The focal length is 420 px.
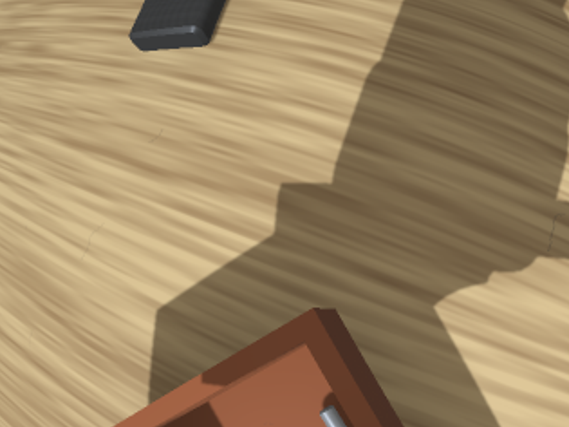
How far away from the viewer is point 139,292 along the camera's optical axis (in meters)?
0.158

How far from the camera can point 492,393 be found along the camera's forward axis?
11.7 centimetres

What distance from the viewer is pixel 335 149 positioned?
0.151 metres

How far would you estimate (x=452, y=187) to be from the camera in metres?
0.137

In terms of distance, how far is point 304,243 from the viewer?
145 millimetres

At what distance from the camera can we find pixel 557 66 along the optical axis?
0.138 m

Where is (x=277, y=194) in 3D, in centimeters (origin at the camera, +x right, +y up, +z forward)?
(-0.3, 0.7, 15.2)

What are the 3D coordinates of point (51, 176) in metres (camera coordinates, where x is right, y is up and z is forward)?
(-0.114, 0.022, 0.185)

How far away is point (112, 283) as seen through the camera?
0.163 metres

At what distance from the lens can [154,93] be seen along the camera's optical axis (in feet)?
0.586

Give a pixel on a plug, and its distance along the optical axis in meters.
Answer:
(183, 4), 0.168 meters

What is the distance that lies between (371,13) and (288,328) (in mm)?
133

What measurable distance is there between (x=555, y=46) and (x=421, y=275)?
0.114m
